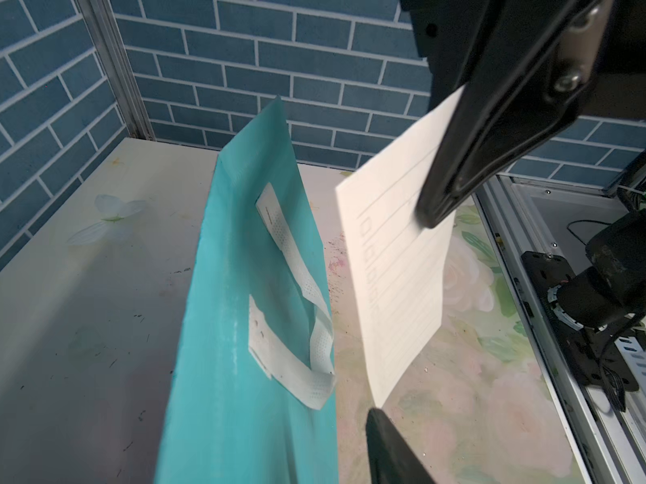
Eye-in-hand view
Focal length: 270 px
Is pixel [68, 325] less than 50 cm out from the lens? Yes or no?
yes

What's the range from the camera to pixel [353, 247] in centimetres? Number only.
8.3

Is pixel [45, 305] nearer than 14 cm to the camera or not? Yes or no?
no

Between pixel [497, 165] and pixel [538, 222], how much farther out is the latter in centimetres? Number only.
42.5

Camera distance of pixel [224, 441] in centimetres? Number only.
6.9

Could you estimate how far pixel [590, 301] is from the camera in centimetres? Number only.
37.6

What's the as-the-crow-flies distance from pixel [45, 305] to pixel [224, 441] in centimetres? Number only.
39.1

